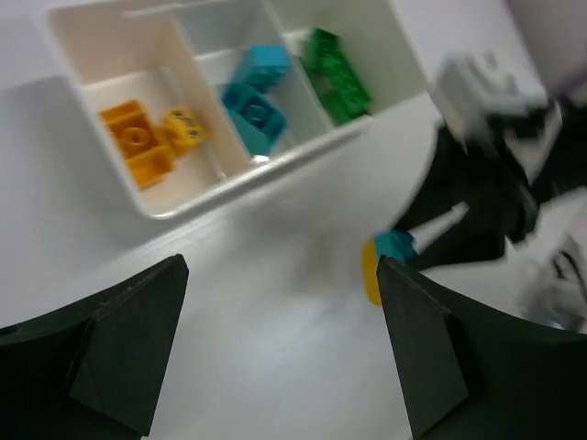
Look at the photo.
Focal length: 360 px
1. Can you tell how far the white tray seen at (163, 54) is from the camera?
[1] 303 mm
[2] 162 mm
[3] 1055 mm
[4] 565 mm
[1]
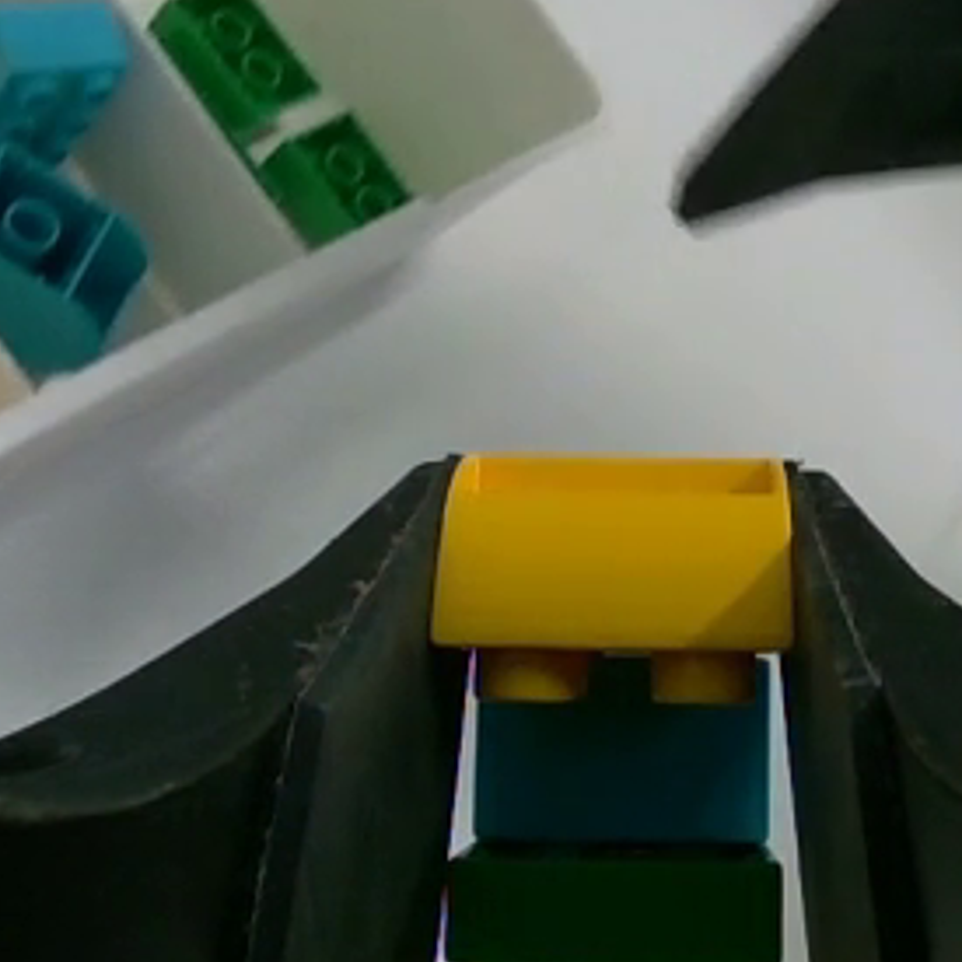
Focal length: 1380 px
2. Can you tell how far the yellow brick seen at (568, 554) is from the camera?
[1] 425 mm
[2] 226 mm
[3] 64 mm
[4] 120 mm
[4]
